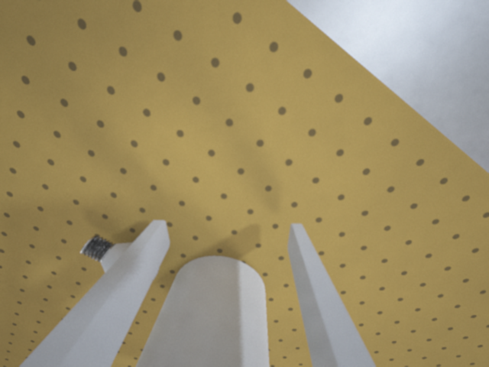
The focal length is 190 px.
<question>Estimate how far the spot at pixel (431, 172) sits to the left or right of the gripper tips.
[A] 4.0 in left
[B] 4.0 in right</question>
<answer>[B] 4.0 in right</answer>
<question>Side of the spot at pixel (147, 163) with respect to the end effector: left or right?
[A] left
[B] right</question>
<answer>[A] left</answer>
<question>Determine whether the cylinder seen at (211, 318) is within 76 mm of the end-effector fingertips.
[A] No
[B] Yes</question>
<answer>[B] Yes</answer>
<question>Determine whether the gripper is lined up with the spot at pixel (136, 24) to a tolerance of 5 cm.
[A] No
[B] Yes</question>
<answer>[A] No</answer>
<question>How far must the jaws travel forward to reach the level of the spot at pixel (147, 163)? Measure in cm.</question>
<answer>1.9 cm</answer>
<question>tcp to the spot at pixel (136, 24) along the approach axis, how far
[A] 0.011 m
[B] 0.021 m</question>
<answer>[B] 0.021 m</answer>
